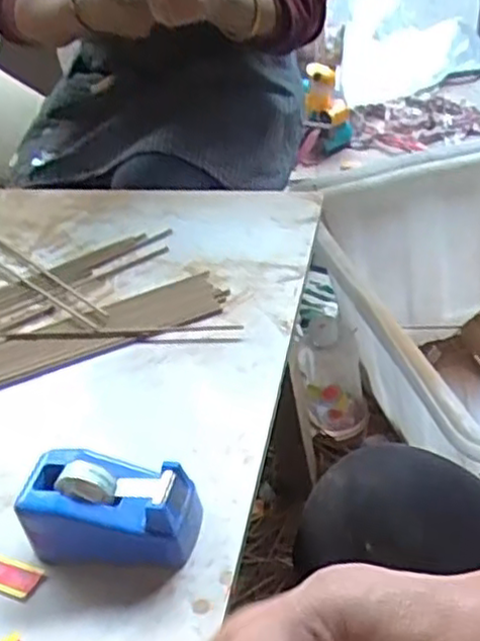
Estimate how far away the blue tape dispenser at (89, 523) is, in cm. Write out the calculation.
Endpoints: (14, 503), (202, 513)
Physical span ~ 11.8 cm
Span in pixels = sqrt((202 - 14)**2 + (513 - 503)**2) = 188 px
Focal length ~ 720 px
Depth = focal length * physical span / span in pixels = 720 * 11.8 / 188 = 45.2 cm
